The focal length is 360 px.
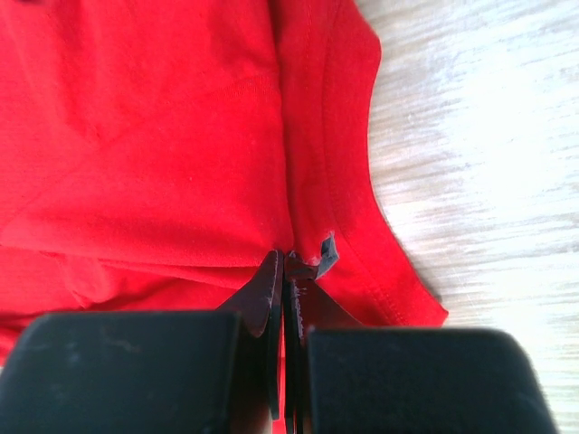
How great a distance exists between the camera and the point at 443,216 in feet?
0.514

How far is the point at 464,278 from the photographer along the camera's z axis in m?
0.170

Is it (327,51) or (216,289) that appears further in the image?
(216,289)

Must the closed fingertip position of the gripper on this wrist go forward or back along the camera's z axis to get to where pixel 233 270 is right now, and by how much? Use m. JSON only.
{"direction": "forward", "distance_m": 0.028}

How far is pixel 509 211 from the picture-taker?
149 millimetres

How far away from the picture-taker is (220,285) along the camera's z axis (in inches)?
7.11

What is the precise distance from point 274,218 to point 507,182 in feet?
0.321

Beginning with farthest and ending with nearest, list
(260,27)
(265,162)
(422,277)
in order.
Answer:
1. (422,277)
2. (265,162)
3. (260,27)

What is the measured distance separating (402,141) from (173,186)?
0.104 m

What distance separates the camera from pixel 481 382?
0.030 meters

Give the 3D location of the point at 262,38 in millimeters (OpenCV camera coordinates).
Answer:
(-10, -67, 132)

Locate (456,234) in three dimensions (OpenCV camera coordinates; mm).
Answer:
(75, 8, 160)

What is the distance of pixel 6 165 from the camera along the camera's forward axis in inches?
7.44

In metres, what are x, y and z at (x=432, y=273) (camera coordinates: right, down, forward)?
(0.069, 0.028, 0.172)

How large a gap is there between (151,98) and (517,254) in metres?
0.175

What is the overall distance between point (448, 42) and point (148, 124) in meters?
0.125

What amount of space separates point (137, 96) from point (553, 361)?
240 millimetres

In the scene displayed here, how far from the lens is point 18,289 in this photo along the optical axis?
25.3cm

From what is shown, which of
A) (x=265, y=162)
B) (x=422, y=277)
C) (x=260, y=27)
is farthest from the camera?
(x=422, y=277)

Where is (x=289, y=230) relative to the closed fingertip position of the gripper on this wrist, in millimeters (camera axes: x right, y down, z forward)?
(2, -12, 8)

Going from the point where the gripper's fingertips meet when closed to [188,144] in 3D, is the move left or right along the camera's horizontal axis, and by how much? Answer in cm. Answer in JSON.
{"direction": "left", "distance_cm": 4.2}

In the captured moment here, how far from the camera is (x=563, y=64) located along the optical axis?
120mm

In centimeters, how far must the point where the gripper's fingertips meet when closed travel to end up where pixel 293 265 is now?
2.6

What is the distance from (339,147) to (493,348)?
12.3cm

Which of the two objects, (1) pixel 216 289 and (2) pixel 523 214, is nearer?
(2) pixel 523 214

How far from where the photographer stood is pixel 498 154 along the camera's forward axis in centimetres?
13.9

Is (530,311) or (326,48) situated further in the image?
(530,311)
